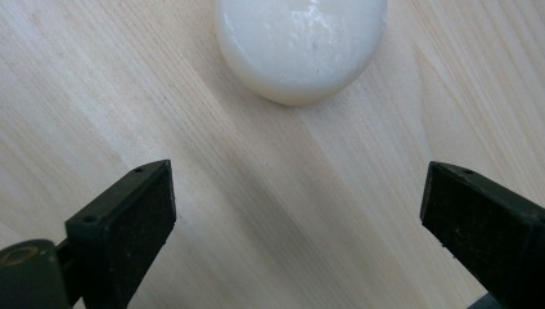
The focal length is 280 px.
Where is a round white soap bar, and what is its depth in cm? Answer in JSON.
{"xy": [297, 44], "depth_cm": 9.9}
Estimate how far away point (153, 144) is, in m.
0.13
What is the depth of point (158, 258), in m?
0.14
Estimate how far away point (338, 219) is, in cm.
15.0
